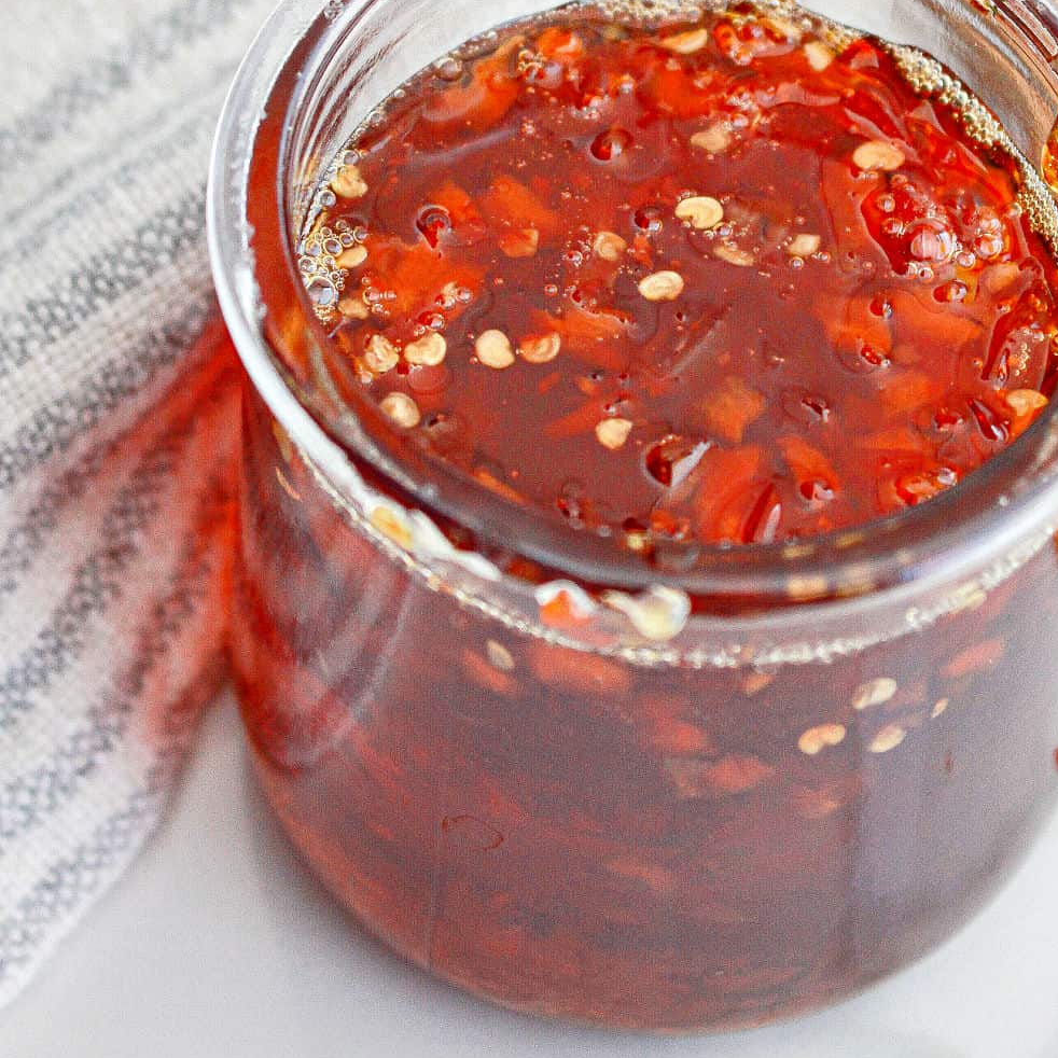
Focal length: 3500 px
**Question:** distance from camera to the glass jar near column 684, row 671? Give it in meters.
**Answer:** 0.256 m

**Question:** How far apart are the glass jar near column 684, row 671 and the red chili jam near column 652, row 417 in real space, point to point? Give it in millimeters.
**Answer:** 23 mm

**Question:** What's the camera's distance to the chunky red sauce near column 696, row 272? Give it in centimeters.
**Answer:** 28.2 cm

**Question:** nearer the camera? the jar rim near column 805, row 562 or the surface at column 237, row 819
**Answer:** The jar rim near column 805, row 562

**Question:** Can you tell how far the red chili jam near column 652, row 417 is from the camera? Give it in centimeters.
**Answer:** 27.1 cm

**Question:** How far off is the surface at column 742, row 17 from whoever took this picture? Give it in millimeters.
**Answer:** 308 mm

